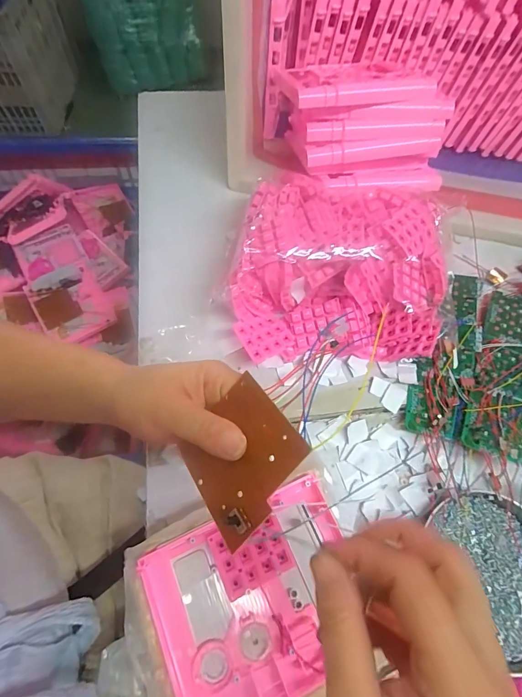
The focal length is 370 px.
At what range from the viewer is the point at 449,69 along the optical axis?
1.616 feet

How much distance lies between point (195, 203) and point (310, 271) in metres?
0.236

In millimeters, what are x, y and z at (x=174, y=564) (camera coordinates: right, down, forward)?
(-73, 180, 305)

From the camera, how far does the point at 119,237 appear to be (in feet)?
3.010

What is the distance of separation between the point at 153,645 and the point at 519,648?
0.302 m

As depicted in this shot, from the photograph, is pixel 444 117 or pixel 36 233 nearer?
pixel 444 117

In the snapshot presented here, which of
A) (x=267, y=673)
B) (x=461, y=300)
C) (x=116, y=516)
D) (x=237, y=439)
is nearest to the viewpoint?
(x=237, y=439)

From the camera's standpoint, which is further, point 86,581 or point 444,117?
point 444,117

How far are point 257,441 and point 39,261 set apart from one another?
0.773 meters

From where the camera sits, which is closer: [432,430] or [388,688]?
[388,688]

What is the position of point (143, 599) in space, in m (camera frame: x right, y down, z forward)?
(-0.091, 0.195, 0.284)

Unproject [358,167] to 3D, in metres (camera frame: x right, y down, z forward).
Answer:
(0.124, -0.230, 0.466)

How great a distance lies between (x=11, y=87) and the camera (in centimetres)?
136.5

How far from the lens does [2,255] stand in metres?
0.811

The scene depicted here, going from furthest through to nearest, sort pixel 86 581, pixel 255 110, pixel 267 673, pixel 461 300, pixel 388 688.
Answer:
1. pixel 255 110
2. pixel 461 300
3. pixel 86 581
4. pixel 267 673
5. pixel 388 688

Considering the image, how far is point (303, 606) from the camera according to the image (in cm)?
29.6

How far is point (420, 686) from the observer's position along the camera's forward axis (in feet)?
0.433

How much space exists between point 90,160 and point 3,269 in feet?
1.258

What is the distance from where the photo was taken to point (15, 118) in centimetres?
147.2

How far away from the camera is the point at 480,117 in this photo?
531 mm

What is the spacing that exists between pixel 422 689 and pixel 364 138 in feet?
1.596

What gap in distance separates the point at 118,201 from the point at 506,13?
880 mm

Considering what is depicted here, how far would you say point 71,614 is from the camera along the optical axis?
0.278 m
